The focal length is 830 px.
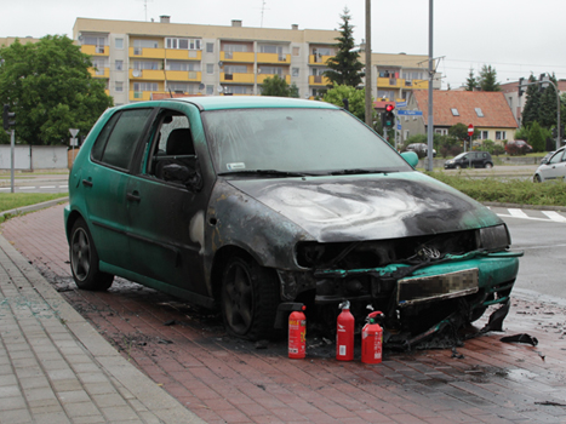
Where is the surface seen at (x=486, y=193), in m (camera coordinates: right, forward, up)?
(5.39, 21.58, 0.50)

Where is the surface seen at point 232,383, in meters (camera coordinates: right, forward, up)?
(-0.27, 4.45, -0.92)

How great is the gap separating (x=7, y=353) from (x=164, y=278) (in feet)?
4.89

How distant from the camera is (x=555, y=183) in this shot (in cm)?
1993

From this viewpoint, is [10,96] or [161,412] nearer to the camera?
[161,412]

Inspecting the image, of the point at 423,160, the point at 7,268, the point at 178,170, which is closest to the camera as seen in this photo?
the point at 178,170

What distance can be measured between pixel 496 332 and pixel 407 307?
1144 mm

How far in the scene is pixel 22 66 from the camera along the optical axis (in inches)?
2620

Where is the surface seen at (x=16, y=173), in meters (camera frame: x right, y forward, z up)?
(-19.19, 60.98, 2.75)

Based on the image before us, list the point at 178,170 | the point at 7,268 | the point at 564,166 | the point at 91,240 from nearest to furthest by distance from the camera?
the point at 178,170 → the point at 91,240 → the point at 7,268 → the point at 564,166

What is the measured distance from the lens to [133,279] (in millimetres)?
6713

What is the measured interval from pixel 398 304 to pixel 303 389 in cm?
84

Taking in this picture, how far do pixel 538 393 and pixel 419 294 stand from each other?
927mm

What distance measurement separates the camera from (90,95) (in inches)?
2734

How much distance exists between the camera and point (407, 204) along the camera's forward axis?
5186mm

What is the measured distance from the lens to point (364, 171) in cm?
593

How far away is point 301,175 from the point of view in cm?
569

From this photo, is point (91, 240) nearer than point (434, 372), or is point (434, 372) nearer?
point (434, 372)

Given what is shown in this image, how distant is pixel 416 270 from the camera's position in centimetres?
487

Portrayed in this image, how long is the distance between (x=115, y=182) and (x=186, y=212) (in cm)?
134

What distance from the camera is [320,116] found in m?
6.48

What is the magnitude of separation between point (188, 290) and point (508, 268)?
2216mm

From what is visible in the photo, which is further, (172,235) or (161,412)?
(172,235)
